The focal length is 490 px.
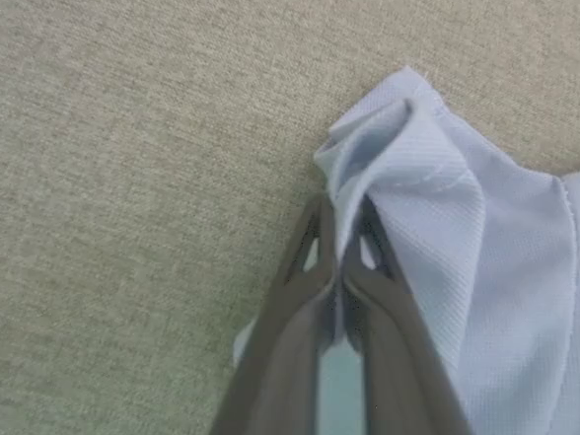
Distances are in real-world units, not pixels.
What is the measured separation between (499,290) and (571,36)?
11.6 centimetres

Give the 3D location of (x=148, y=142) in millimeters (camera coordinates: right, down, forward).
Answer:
(-39, -21, 134)

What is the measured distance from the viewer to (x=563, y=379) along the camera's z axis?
5.66 inches

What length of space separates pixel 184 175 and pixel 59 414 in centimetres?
6.6

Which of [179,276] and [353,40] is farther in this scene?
[353,40]

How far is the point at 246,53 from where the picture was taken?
14.4cm

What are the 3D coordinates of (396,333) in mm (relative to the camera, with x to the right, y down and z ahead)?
(16, 17, 71)

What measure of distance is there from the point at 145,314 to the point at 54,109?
0.059m

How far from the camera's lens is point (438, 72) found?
16.0 cm

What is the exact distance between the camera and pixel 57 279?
4.93 inches

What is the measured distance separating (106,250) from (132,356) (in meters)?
0.028

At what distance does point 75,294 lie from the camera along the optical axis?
12.6 cm

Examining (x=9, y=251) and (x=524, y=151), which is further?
(x=524, y=151)

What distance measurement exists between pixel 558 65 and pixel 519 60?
1.9 cm

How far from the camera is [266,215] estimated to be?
0.454ft

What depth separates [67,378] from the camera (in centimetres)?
12.4

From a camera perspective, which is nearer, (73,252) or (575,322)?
(73,252)

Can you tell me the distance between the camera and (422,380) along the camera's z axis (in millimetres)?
64

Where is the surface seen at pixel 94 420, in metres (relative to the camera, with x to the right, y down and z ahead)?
(-0.048, 0.050, 0.125)

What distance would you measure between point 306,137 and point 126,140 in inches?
1.99

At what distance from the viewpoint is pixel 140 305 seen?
0.129 metres
